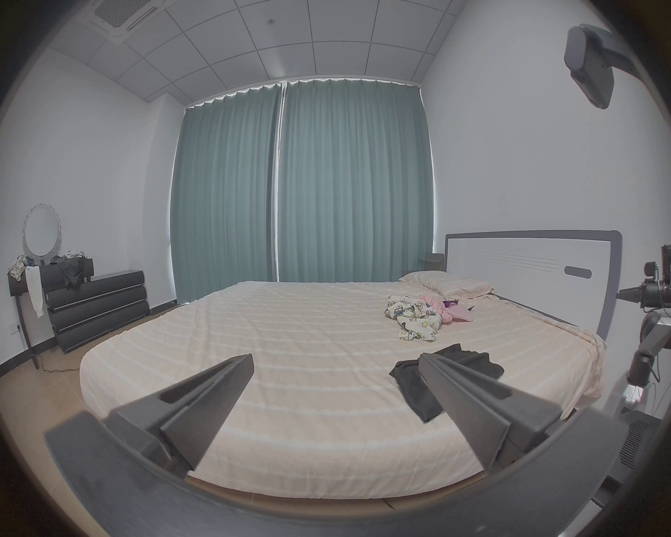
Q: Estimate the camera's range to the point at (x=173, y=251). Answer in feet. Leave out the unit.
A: 6.3
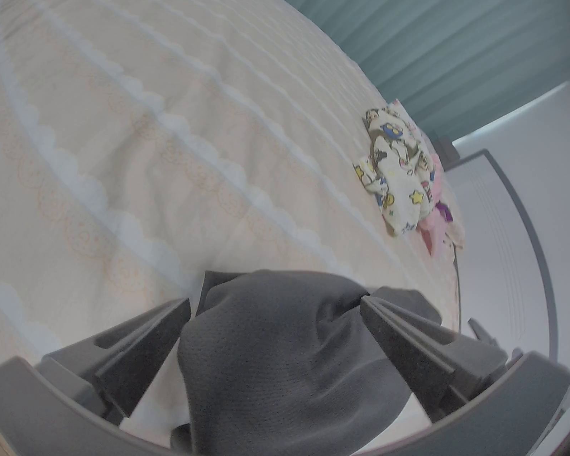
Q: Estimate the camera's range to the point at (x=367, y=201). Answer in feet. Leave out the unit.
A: 0.8
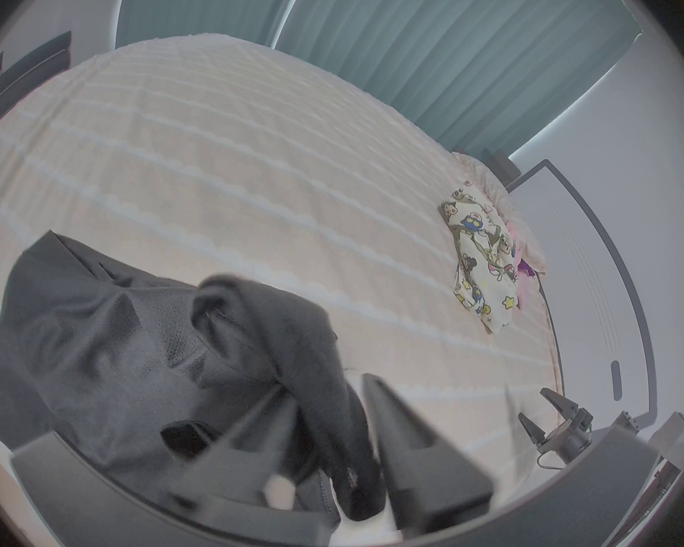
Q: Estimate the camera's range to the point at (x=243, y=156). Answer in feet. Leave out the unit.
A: 0.7
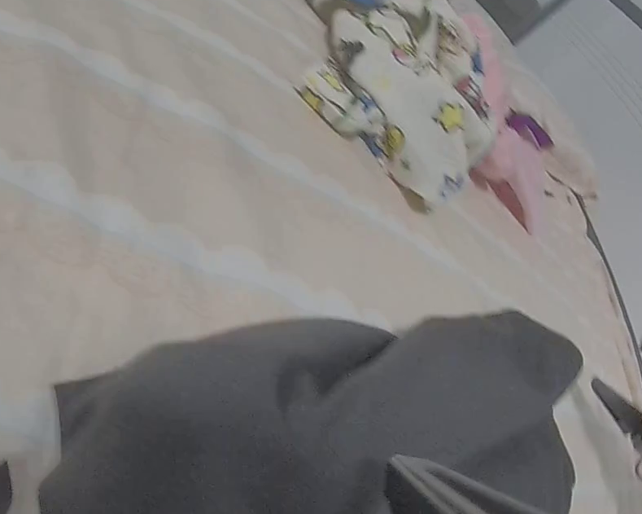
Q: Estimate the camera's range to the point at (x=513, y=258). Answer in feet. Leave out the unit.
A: 1.5
